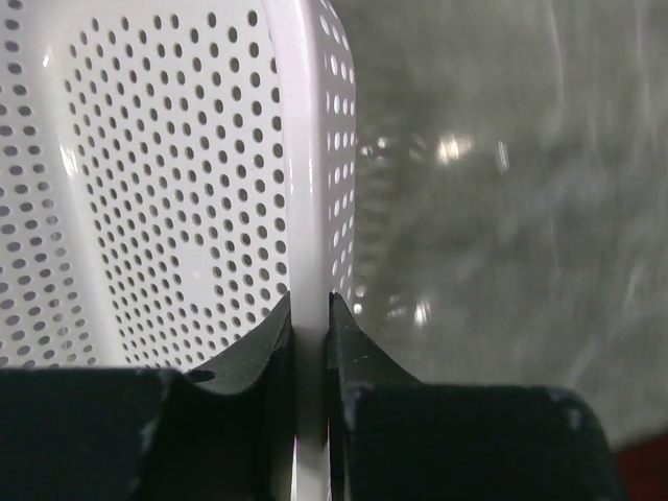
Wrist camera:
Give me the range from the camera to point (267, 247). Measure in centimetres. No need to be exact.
21
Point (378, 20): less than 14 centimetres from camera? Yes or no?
no
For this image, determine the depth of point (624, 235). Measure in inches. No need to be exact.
8
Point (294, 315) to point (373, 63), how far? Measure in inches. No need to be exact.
7
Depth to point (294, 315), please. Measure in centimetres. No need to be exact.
11
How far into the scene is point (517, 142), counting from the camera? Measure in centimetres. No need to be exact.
21
